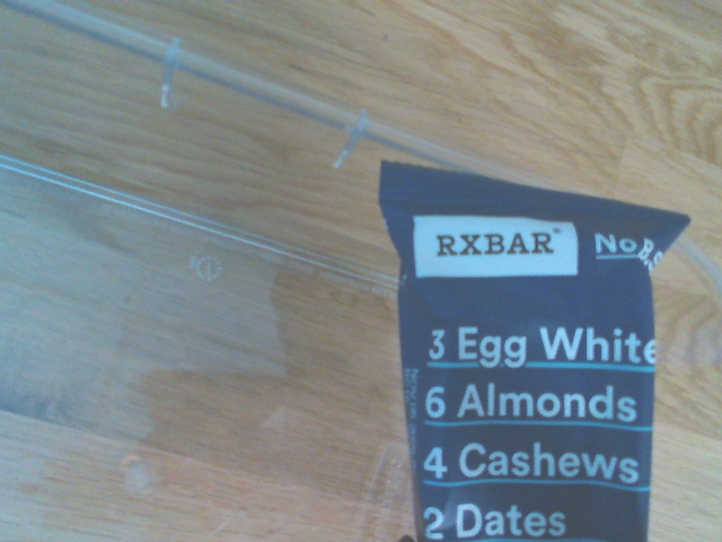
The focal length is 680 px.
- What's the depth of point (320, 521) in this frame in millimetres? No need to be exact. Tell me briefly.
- In this image, the depth of point (320, 521) is roughly 208 millimeters.
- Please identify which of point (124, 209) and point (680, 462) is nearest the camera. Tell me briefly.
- Looking at point (124, 209) and point (680, 462), what sits nearer the lens is point (124, 209).
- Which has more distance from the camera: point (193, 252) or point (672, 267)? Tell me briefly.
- When point (672, 267) and point (193, 252) are compared by camera distance, the farther is point (672, 267).
